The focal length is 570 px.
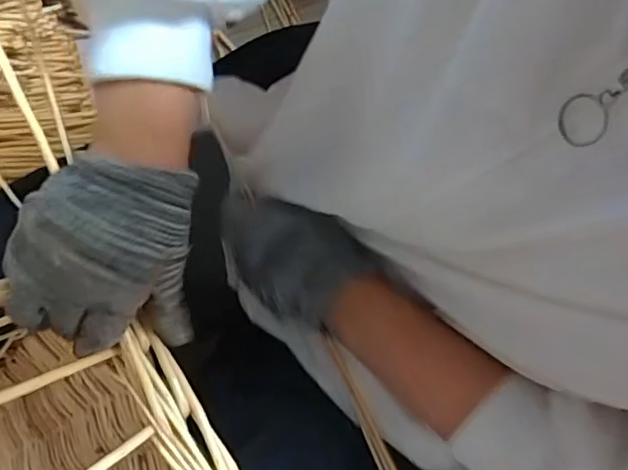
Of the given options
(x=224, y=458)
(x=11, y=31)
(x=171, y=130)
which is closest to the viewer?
(x=171, y=130)

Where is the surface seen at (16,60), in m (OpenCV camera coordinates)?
(-0.451, -0.265, 0.840)

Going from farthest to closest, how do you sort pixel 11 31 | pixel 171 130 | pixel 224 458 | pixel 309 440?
pixel 11 31, pixel 309 440, pixel 224 458, pixel 171 130

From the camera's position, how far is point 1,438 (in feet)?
1.98

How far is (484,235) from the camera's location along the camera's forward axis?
271 mm

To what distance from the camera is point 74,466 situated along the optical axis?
0.46 metres

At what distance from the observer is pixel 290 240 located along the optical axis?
388 mm

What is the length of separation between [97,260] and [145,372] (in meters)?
0.09

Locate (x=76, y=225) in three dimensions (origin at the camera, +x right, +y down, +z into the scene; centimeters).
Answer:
(-11.8, -0.5, 27.8)

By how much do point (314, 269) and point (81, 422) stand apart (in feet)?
0.75

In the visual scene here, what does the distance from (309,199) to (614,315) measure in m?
0.19

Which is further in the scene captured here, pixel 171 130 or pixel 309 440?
pixel 309 440

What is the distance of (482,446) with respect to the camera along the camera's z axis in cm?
35.5

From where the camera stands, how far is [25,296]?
28.4 cm

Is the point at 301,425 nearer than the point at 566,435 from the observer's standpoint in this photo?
No

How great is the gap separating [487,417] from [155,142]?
0.25 m

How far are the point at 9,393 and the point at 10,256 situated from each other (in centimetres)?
6.9

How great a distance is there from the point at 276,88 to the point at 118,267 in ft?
0.79

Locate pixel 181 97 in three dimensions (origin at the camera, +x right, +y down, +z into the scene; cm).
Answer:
(-7.2, -7.5, 30.6)

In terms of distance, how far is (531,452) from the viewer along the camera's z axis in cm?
33.3

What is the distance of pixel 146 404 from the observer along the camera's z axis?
0.32 meters

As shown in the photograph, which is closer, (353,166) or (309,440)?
(353,166)

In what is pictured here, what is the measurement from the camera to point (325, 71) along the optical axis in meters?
0.32
